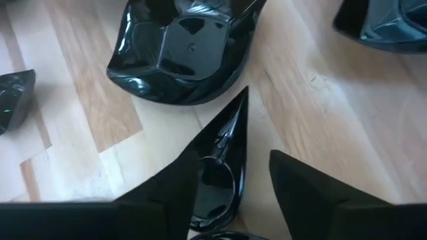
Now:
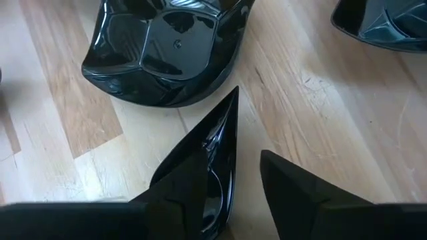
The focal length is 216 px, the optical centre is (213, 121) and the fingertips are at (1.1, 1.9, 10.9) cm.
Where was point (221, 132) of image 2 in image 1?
[233, 128]
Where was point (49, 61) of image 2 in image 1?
[75, 65]
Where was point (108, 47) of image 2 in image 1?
[132, 52]
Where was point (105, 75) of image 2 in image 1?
[127, 77]
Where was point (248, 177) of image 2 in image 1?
[258, 170]
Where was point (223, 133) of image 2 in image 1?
[234, 129]
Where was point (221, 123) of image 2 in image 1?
[233, 120]
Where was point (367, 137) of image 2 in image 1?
[369, 132]
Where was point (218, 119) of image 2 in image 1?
[229, 116]
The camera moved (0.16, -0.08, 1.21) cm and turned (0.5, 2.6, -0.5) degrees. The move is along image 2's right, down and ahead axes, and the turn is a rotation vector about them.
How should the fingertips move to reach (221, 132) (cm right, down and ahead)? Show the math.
Same point in image 1: (233, 128)
Lens distortion: small
Corrected for the turn = (233, 128) rotated by (-0.5, -2.6, 0.5) degrees = (223, 130)
Disparity in x = 223 − 221 = 2 px, too small to triangulate
Depth by eye ≈ 11.3 cm
Right of the camera = (x − centre x) × depth / focal length = (221 − 213) × 11.3 / 216 = 0.4 cm
Down from the camera = (y − centre y) × depth / focal length = (132 − 121) × 11.3 / 216 = 0.6 cm
Offset = (right, down, depth) − fingertips = (0.4, 0.6, 11.3) − (1.1, 1.9, 10.9) = (-0.7, -1.3, 0.4) cm
If I closed now, would that point be between the fingertips? maybe
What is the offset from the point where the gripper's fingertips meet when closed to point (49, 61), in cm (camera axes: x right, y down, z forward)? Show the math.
Same point in image 1: (75, 65)
Lens distortion: small
Corrected for the turn = (75, 65) rotated by (-0.5, -2.6, 0.5) degrees = (62, 64)
Disparity in x = 62 − 49 = 13 px
Pixels from centre = 62 − 213 = -151 px
Depth = (focal length × move right − pixels from centre × move ahead) / disparity = (216 × 0.16 − (-151) × 1.21) / 13 = (34.56 − (-182.71)) / 13 = 217.27 / 13 = 16.7 cm
Right of the camera = (x − centre x) × depth / focal length = (49 − 213) × 16.7 / 216 = -12.7 cm
Down from the camera = (y − centre y) × depth / focal length = (61 − 121) × 16.7 / 216 = -4.6 cm
Offset = (right, down, depth) − fingertips = (-12.7, -4.6, 16.7) − (1.1, 1.9, 10.9) = (-13.8, -6.5, 5.8) cm
If I closed now, would that point be between the fingertips? no
